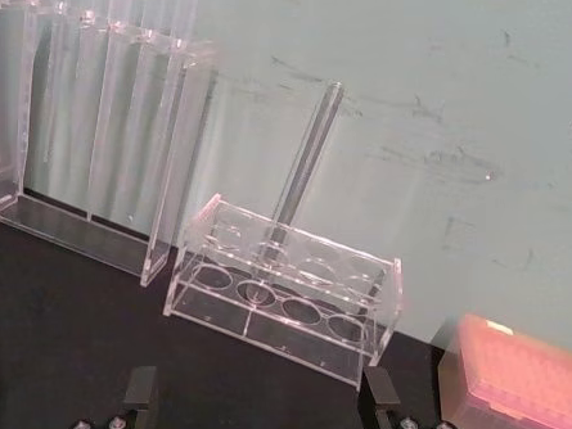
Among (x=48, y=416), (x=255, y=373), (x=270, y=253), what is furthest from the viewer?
(x=270, y=253)

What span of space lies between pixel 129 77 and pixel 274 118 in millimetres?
121

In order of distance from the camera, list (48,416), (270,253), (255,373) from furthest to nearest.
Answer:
(270,253), (255,373), (48,416)

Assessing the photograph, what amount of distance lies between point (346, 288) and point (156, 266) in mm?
158

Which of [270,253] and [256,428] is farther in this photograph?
[270,253]

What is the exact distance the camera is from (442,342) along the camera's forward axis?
44.1 cm

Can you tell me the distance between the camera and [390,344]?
1.398ft

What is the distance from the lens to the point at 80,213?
1.467ft

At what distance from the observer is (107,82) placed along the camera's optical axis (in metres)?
0.399

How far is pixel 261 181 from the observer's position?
0.420 m

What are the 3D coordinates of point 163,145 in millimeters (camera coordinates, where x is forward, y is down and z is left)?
(416, -57, 102)

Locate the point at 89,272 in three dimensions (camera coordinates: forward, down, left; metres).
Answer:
(0.379, 0.045, 0.153)

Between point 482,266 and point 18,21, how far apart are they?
399mm

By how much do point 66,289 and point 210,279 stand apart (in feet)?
0.364

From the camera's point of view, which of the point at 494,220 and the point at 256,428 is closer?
the point at 256,428

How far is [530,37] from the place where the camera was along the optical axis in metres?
0.345

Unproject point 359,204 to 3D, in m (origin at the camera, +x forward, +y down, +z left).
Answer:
(0.411, -0.008, -0.057)

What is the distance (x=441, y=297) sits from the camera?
427 millimetres

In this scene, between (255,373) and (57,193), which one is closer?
(255,373)

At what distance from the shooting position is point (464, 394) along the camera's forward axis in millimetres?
338

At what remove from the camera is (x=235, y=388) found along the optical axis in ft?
1.073

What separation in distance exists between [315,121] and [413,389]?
217 mm

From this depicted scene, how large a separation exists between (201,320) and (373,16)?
248mm
